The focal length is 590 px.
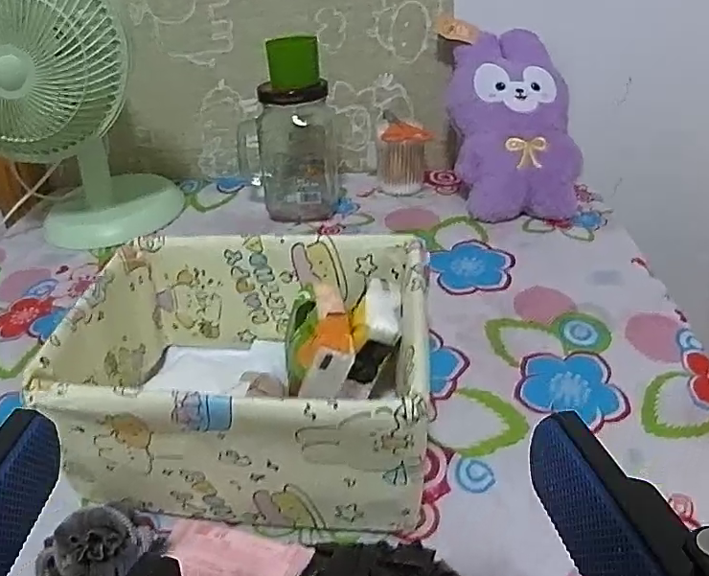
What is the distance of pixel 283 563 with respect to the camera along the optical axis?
0.814ft

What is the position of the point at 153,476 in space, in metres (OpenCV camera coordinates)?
(-0.100, 0.097, 0.277)

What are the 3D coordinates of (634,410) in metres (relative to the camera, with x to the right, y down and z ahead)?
(0.189, 0.084, 0.360)

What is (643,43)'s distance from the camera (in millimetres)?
632

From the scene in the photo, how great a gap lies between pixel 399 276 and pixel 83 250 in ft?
1.25

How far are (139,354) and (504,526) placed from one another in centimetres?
25.4

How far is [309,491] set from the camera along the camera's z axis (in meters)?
0.27

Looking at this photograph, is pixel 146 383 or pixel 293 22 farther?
pixel 293 22

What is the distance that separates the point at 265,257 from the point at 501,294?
8.30 inches

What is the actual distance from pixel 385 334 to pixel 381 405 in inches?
3.26

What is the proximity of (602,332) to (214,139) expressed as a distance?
520 millimetres

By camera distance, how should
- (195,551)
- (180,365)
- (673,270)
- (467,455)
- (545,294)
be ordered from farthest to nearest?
1. (673,270)
2. (545,294)
3. (180,365)
4. (467,455)
5. (195,551)

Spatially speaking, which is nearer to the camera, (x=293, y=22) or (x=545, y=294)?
(x=545, y=294)

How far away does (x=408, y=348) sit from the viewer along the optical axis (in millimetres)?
290

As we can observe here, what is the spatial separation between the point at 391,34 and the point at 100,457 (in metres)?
0.56

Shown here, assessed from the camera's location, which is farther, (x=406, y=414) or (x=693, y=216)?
(x=693, y=216)

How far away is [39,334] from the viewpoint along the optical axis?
1.508 feet

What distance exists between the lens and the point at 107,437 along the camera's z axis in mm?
264

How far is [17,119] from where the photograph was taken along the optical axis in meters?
0.47

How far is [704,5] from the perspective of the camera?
598 mm

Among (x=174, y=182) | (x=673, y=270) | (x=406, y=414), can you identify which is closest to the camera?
(x=406, y=414)

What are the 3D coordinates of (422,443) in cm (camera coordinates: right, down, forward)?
(3.1, 6.9, 25.5)

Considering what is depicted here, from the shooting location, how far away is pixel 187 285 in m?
0.39
